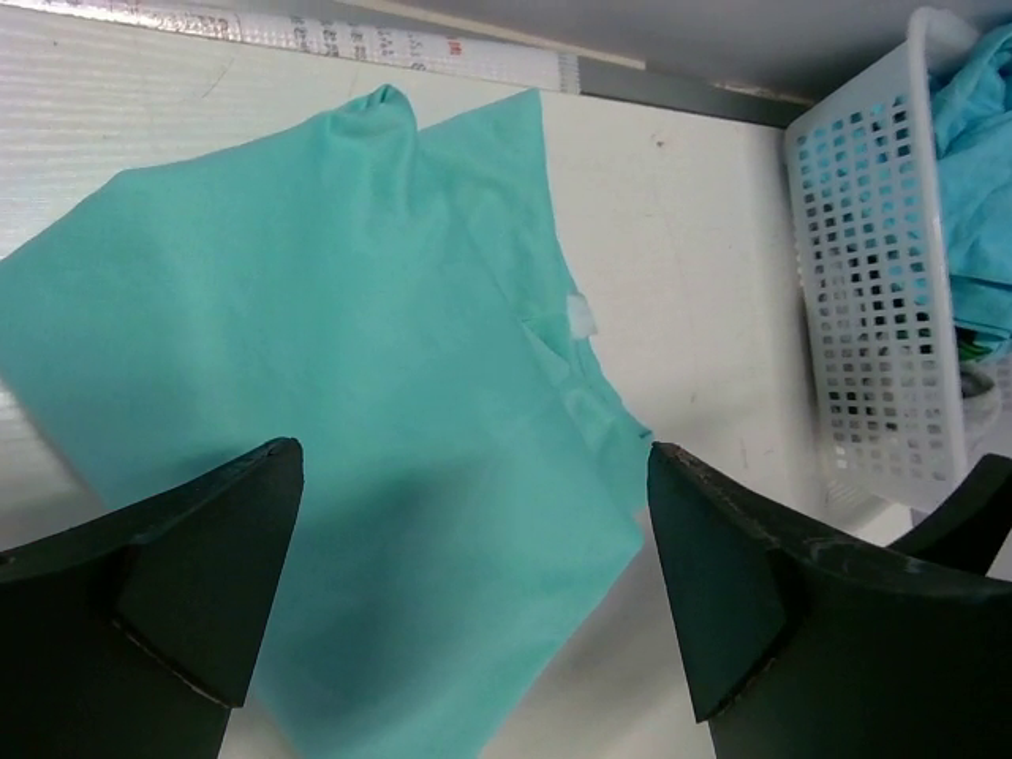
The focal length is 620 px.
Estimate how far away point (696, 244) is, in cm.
39.1
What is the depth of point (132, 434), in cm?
18.4
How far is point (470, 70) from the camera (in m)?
0.291
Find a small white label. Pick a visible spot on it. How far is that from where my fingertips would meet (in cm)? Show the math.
Where the fingertips would meet: pixel (471, 455), depth ~ 14.9 cm
Small white label: pixel (582, 317), depth ~ 32.6 cm
Ahead = object depth - fingertip depth = 32.6 - 14.9 = 17.7 cm
Right of the fingertips ~ 5.2 cm
Down from the fingertips ~ -5.3 cm
Straight-line distance = sqrt(ahead**2 + right**2 + down**2) = sqrt(17.7**2 + 5.2**2 + (-5.3)**2) = 19.2 cm
